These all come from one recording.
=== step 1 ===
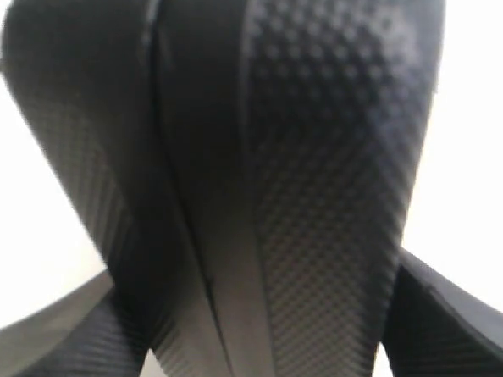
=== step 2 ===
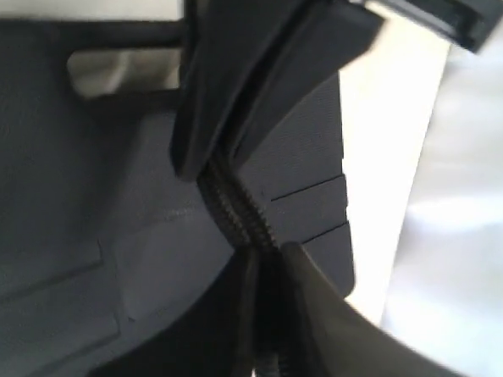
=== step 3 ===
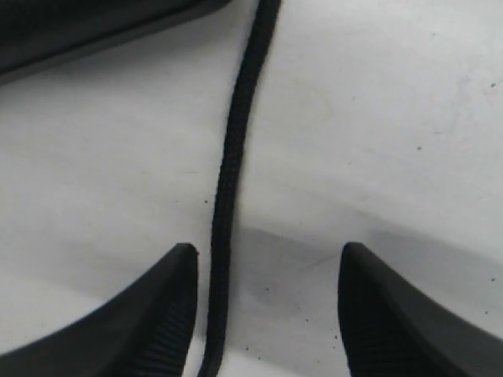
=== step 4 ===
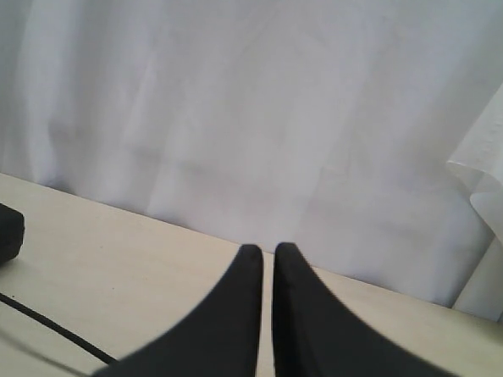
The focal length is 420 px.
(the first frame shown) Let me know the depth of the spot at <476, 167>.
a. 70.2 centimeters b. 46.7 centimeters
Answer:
b. 46.7 centimeters
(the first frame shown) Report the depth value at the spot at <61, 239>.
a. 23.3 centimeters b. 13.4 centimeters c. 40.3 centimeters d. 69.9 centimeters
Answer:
a. 23.3 centimeters
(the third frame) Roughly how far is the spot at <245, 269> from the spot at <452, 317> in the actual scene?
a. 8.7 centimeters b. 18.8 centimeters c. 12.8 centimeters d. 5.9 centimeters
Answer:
a. 8.7 centimeters
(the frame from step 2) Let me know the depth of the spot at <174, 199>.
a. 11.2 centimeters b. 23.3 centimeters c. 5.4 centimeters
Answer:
b. 23.3 centimeters
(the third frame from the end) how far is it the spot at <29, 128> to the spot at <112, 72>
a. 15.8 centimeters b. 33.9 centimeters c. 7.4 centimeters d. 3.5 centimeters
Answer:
c. 7.4 centimeters
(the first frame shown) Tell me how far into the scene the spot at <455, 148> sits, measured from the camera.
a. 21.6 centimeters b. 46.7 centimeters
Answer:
b. 46.7 centimeters
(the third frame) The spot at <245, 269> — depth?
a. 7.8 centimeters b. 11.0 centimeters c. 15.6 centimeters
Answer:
c. 15.6 centimeters
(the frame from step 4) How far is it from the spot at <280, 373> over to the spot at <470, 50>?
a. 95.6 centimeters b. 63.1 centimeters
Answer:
b. 63.1 centimeters
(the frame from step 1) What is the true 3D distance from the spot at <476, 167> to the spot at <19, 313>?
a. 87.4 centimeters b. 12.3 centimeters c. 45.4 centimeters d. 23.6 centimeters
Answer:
c. 45.4 centimeters
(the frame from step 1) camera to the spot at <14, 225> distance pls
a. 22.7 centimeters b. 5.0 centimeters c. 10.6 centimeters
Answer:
a. 22.7 centimeters
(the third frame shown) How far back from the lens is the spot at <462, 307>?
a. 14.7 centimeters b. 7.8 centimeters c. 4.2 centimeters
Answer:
a. 14.7 centimeters
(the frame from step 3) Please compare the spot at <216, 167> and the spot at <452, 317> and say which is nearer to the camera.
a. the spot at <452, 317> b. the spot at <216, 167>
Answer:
a. the spot at <452, 317>
